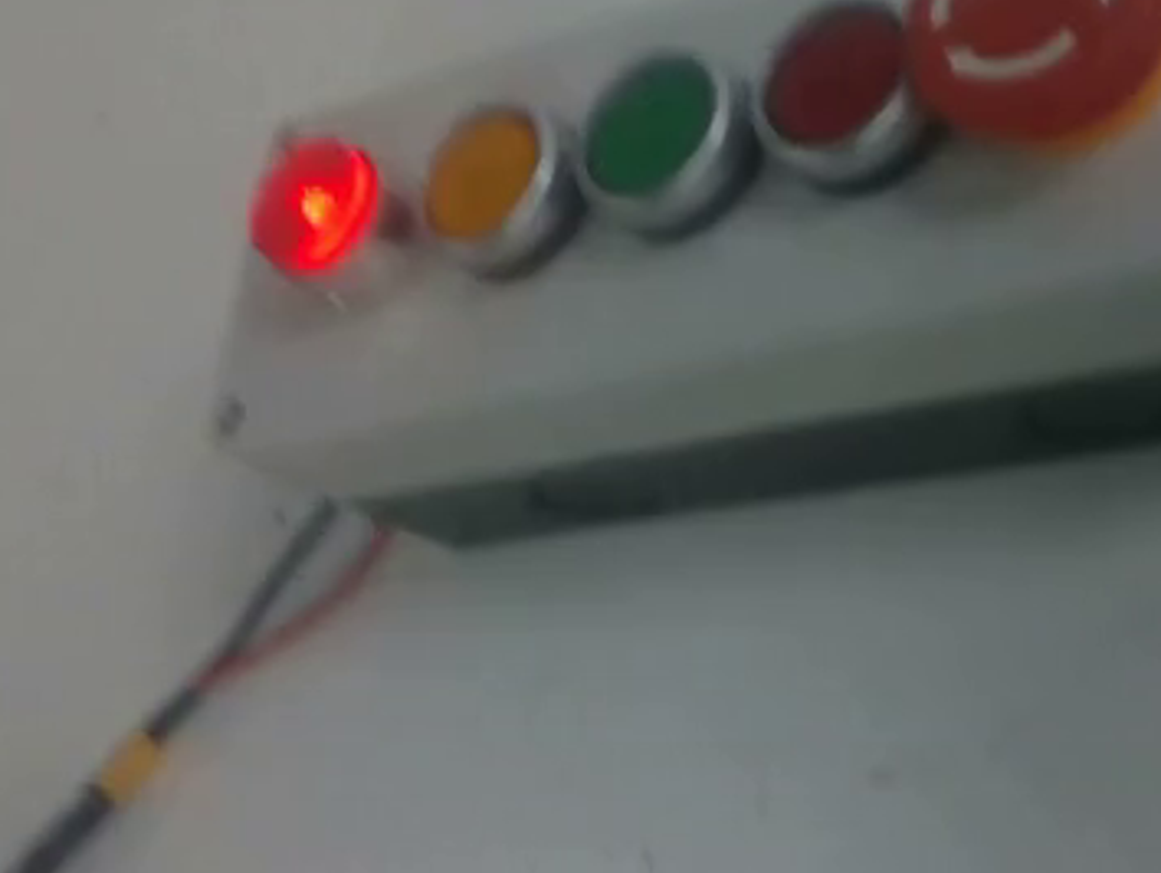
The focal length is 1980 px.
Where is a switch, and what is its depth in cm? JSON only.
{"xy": [316, 205], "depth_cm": 33.3}
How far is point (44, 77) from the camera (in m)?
0.546
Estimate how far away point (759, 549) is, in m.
0.358
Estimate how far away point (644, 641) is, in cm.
36.5
